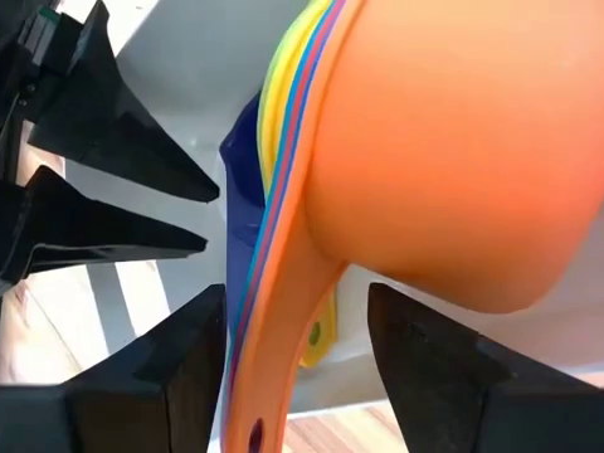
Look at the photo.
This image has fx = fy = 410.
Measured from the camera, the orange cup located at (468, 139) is 7.5 cm away.
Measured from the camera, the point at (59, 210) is 10.6 cm away.
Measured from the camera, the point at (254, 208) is 17.3 cm away.
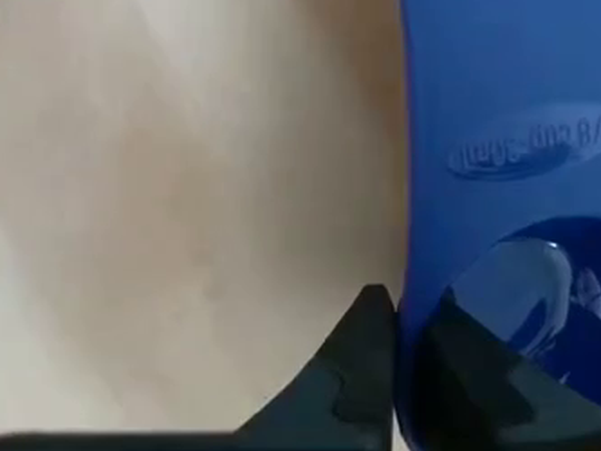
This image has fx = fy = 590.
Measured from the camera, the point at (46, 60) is 10.4 cm away.
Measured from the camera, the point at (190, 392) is 12.3 cm away.
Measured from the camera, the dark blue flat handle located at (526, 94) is 8.8 cm away.
